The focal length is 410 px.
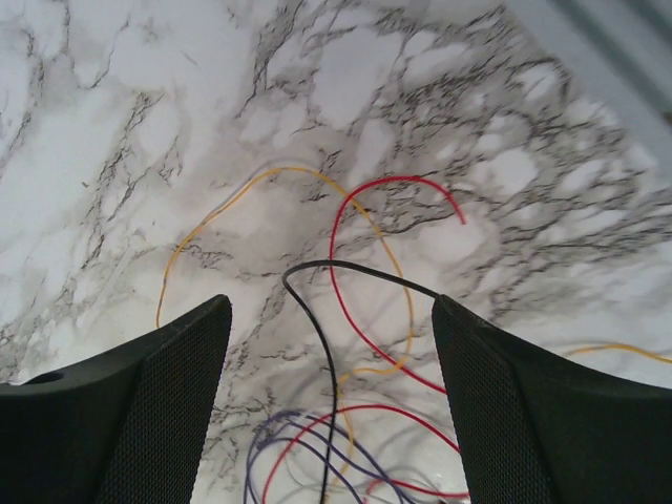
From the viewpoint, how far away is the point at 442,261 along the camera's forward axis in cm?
21.9

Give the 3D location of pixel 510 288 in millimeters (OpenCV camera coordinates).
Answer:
(89, 17, 211)

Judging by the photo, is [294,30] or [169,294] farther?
[169,294]

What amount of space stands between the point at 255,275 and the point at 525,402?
190mm

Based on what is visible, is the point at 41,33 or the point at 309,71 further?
the point at 41,33

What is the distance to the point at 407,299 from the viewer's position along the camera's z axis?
225 millimetres

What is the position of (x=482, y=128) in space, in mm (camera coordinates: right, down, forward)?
(74, -64, 209)

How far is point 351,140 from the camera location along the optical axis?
0.226m

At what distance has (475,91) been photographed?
0.209 m

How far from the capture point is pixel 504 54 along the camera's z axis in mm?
204

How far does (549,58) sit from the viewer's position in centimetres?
19.9

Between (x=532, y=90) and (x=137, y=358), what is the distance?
208 millimetres

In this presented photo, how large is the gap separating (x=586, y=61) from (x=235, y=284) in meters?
0.220

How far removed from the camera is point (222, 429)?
0.260 meters

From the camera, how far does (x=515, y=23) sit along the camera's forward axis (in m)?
0.202

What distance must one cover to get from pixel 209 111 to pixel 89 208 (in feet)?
0.354

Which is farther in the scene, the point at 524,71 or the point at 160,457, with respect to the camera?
the point at 524,71

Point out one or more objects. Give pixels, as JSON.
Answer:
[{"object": "wires", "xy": [365, 342]}]
